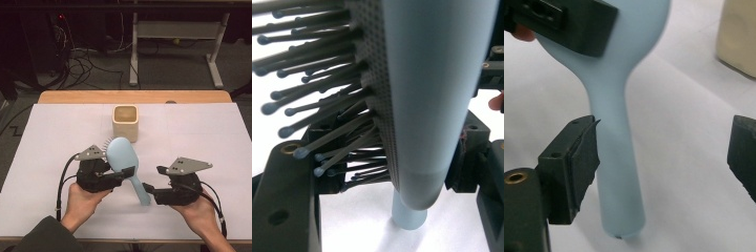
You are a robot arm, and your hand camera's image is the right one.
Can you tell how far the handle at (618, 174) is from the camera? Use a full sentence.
Along the camera's viewing axis, the handle at (618, 174) is 13.6 cm out.
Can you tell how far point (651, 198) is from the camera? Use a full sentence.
Along the camera's viewing axis, point (651, 198) is 19.2 cm out.
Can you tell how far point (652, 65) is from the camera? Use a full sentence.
Along the camera's viewing axis, point (652, 65) is 29.7 cm out.
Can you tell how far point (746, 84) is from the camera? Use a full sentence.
Along the camera's viewing axis, point (746, 84) is 26.0 cm out.
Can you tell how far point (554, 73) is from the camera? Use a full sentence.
Along the camera's viewing axis, point (554, 73) is 30.6 cm out.
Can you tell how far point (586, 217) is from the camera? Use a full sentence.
Along the camera's viewing axis, point (586, 217) is 18.8 cm out.
